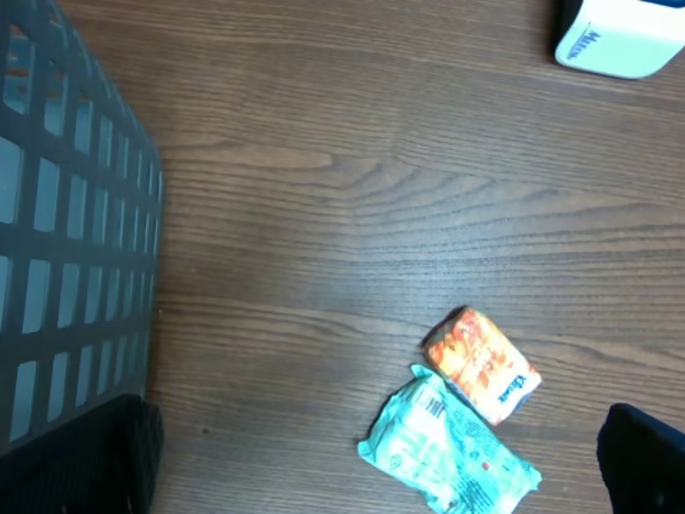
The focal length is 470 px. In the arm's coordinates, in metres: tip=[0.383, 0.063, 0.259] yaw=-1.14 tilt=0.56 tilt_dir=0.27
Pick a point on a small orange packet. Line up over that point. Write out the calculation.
Small orange packet: at (481, 364)
Where the gripper would land: (340, 336)
Offset right in the image ≈ 0.102 m
Offset up in the image ≈ -0.018 m
Image right, in the arm's axes = (cos(yaw), sin(yaw)) = (cos(-1.14), sin(-1.14)) = (0.418, -0.909)
Image up, in the arm's axes = (-sin(yaw), cos(yaw)) = (0.909, 0.418)
Move = offset right × image right + offset up × image up = 0.102 × (0.418, -0.909) + (-0.018) × (0.909, 0.418) = (0.026, -0.100) m
New position = tip + move = (0.383, 0.063) + (0.026, -0.100) = (0.409, -0.037) m
Distance to move = √(0.026² + (-0.100)²) = 0.103 m
Lined up to begin with (within 0.02 m)? 0.103 ≥ 0.02, so no
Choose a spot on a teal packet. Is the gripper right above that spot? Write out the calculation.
Teal packet: at (434, 445)
Where the gripper would land: (340, 336)
Offset right in the image ≈ 0.069 m
Offset up in the image ≈ -0.078 m
Image right, in the arm's axes = (cos(yaw), sin(yaw)) = (cos(-1.14), sin(-1.14)) = (0.418, -0.909)
Image up, in the arm's axes = (-sin(yaw), cos(yaw)) = (0.909, 0.418)
Move = offset right × image right + offset up × image up = 0.069 × (0.418, -0.909) + (-0.078) × (0.909, 0.418) = (-0.042, -0.095) m
New position = tip + move = (0.383, 0.063) + (-0.042, -0.095) = (0.341, -0.032) m
Distance to move = √((-0.042)² + (-0.095)²) = 0.104 m
Lined up (within 0.02 m)? 0.104 ≥ 0.02, so no
